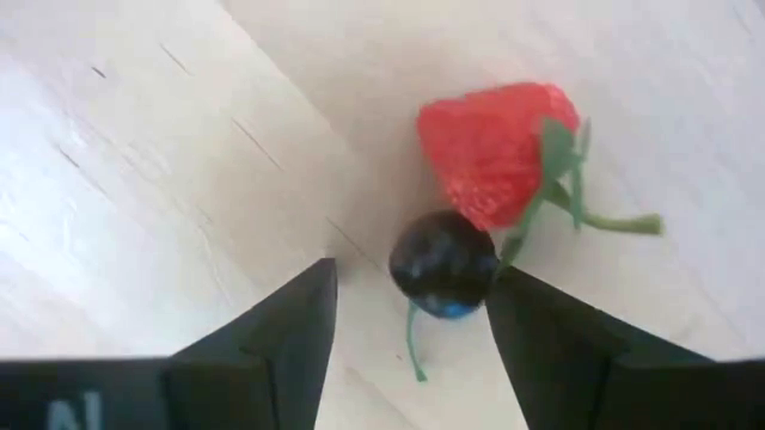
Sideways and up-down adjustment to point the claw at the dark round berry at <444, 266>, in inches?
0.1 inches right; 0.6 inches up
